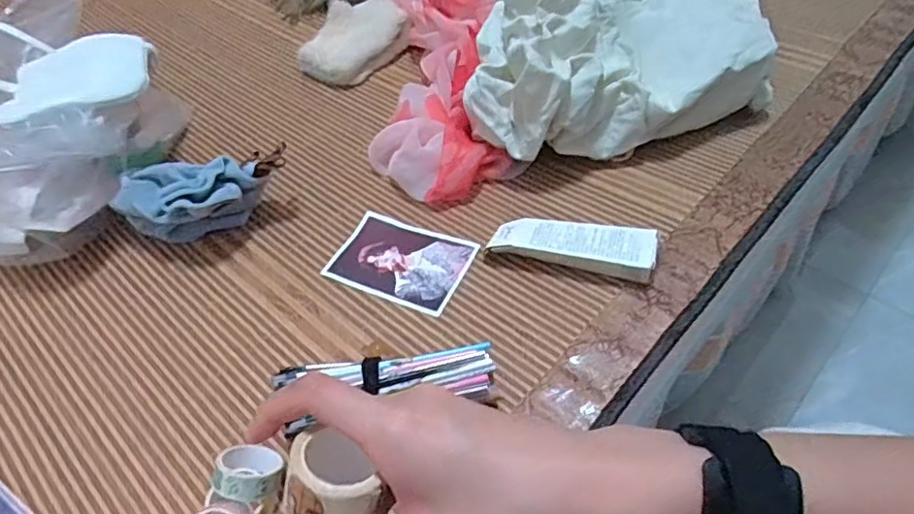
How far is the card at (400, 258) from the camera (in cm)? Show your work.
Endpoints: (344, 243), (460, 284)
True span: about 9.8 cm
Span in the image = sqrt((460 - 344)^2 + (284 - 243)^2) = 123 px
Focal length: about 600 px
Depth = focal length * true span / span in the image = 600 * 9.8 / 123 = 47.8 cm
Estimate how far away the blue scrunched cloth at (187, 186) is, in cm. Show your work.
Endpoints: (117, 193), (284, 164)
True span: about 14.1 cm
Span in the image = sqrt((284 - 117)^2 + (193 - 164)^2) = 169 px
Depth = focal length * true span / span in the image = 600 * 14.1 / 169 = 50.1 cm
